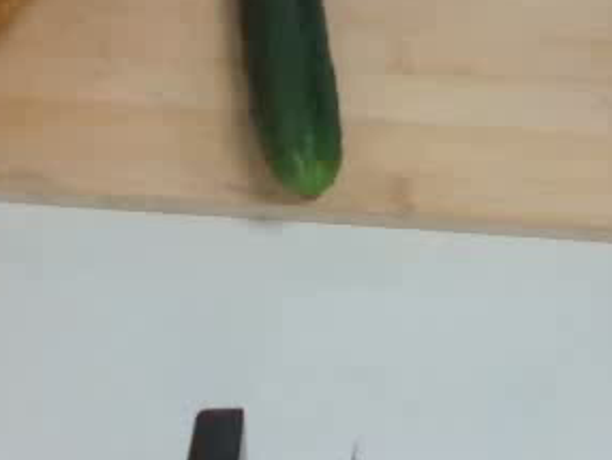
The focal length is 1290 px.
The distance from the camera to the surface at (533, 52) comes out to 61.2 centimeters.
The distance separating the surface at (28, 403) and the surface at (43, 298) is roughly 4.8 centimeters.
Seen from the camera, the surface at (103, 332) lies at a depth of 57.2 centimeters.
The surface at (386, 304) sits 58.2 centimeters from the camera.
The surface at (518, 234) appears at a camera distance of 59.2 centimeters.
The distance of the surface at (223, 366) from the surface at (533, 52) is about 20.8 centimeters.
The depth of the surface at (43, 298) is 57.6 centimeters.
